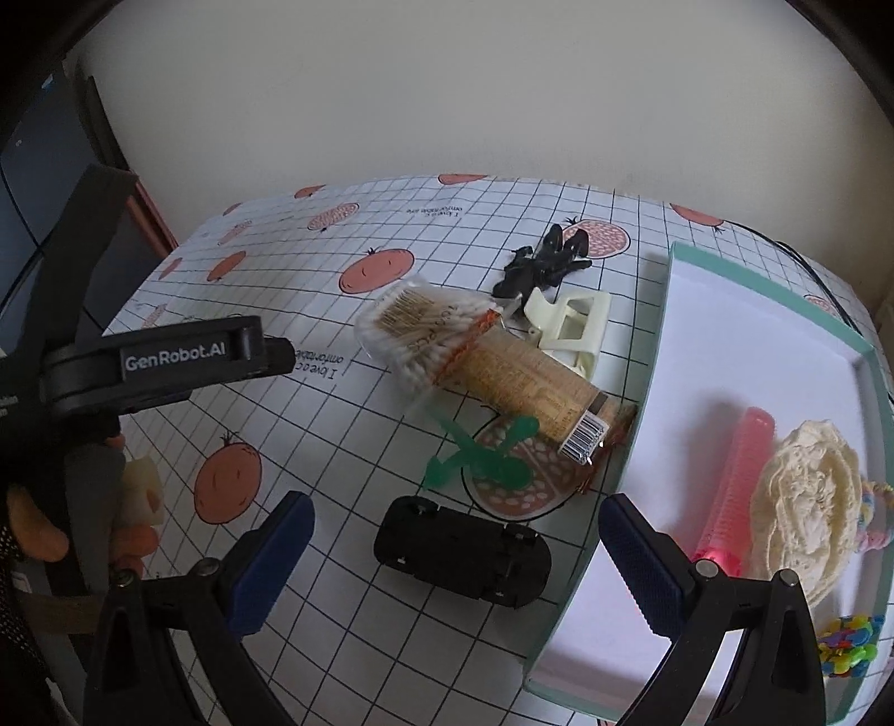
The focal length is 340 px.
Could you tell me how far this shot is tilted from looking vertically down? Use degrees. 40
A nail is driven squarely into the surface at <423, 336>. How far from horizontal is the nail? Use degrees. 78
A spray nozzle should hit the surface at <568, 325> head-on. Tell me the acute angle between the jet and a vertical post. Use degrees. 11
